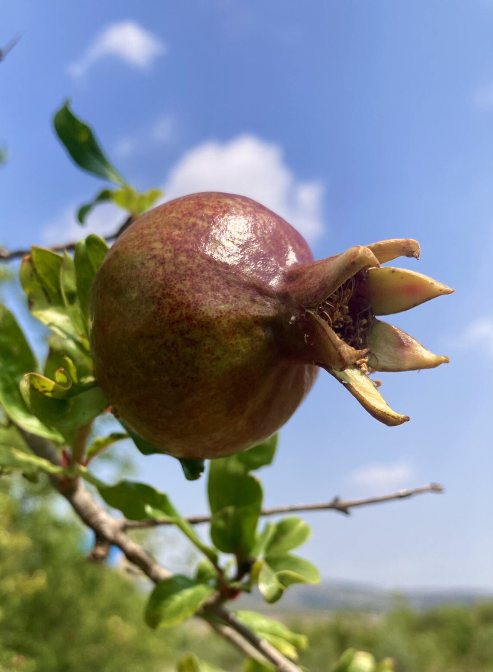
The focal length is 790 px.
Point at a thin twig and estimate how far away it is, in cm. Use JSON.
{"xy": [299, 507], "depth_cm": 27.6}
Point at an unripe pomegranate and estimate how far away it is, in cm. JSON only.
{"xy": [241, 324], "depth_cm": 17.4}
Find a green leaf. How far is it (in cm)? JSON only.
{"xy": [150, 508], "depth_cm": 23.9}
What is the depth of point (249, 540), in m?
0.257
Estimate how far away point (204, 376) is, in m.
0.172
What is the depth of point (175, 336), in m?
0.173
